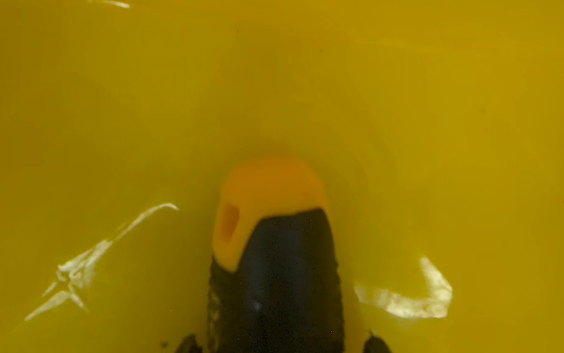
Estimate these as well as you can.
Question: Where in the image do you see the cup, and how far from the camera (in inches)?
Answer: Not visible.

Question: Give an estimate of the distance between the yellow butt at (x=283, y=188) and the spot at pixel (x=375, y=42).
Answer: 1.5 inches.

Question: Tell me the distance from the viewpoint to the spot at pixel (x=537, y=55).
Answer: 3.5 inches.

